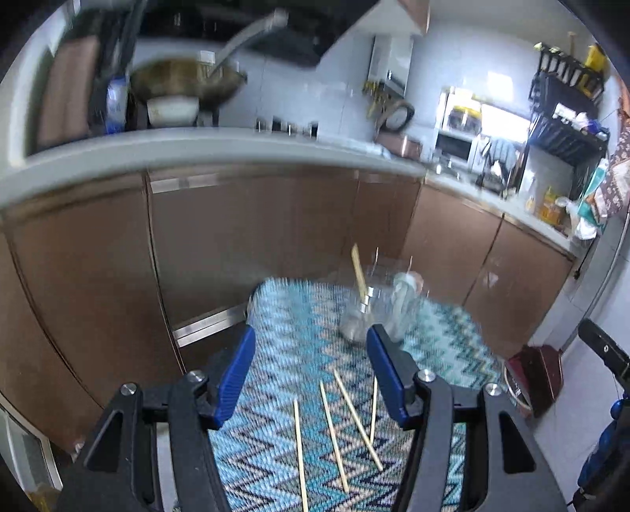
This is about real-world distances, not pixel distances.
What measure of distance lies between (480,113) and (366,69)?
2.812 feet

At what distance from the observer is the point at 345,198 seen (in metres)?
0.67

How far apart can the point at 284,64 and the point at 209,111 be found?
0.61m

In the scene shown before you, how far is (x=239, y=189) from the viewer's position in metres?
0.41

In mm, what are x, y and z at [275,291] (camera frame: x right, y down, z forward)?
(-85, 62, 564)

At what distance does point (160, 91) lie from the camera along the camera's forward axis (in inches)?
13.78

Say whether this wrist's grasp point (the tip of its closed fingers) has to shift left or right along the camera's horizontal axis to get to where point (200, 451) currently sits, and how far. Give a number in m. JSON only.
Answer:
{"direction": "left", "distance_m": 0.030}

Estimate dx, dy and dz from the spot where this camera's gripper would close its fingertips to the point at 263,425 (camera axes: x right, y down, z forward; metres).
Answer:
(-0.068, 0.193, 0.154)

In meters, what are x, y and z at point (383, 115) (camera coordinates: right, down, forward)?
(0.479, -0.999, 1.344)

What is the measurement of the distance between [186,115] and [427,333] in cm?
70.5

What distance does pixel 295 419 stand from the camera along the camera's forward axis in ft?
0.99

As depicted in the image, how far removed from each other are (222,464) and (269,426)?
9.2cm

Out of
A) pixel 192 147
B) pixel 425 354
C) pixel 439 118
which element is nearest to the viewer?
pixel 192 147

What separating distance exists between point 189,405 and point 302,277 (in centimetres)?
63.4

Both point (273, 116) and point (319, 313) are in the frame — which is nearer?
point (319, 313)

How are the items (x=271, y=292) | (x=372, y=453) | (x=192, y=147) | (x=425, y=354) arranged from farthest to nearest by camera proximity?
(x=271, y=292) > (x=425, y=354) > (x=192, y=147) > (x=372, y=453)

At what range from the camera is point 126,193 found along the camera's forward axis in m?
0.26

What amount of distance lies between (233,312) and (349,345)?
0.28 m

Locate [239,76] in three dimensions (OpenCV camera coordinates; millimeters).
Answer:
(-172, -452, 433)

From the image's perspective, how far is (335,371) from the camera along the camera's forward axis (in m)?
0.39

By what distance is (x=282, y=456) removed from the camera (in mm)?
247

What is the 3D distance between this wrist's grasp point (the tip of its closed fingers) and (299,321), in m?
0.37

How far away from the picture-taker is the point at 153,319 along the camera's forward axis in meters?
0.39

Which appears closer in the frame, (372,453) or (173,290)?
(372,453)

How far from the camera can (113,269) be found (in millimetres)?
291

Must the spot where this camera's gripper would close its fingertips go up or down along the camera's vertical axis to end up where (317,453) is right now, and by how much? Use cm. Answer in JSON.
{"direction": "down", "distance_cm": 22.3}

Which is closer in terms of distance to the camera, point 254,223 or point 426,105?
point 254,223
